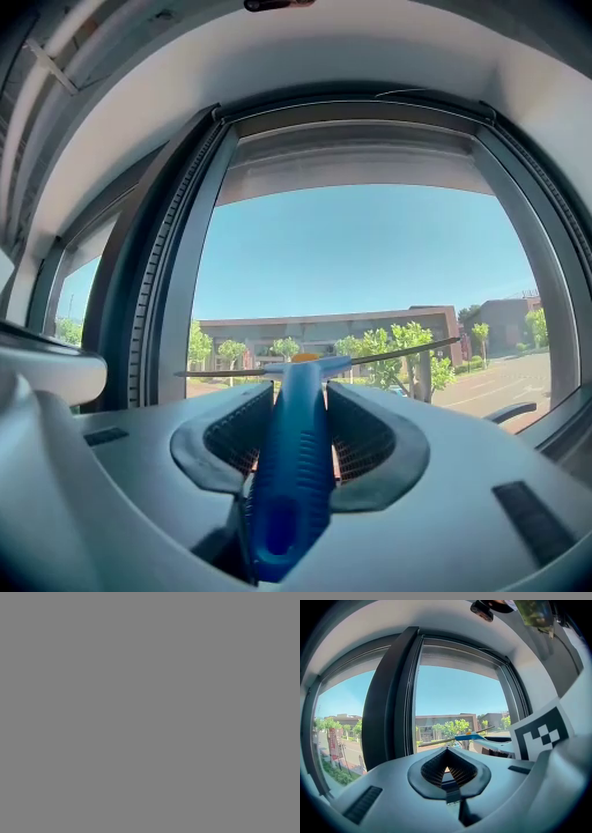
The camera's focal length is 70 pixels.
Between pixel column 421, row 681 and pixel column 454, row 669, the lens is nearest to pixel column 421, row 681.
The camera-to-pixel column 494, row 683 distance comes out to 61.2 centimetres.
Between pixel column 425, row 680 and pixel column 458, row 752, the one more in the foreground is pixel column 458, row 752.
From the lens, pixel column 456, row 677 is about 51.4 centimetres away.
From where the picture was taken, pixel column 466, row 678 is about 53.5 centimetres away.
